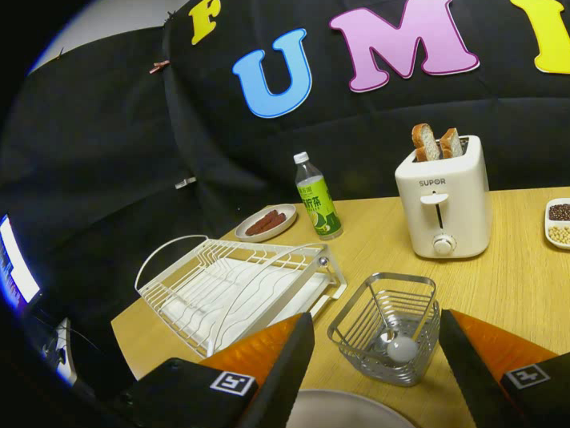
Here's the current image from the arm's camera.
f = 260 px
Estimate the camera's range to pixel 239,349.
Maybe 10.5 centimeters.
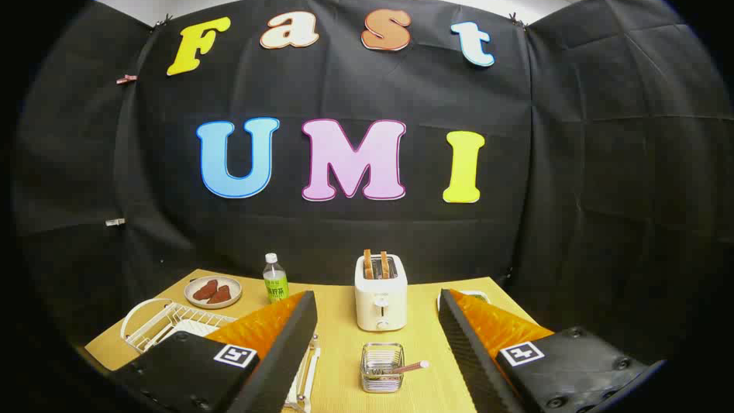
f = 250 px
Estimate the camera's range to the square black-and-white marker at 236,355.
Maybe 6.7 centimeters.
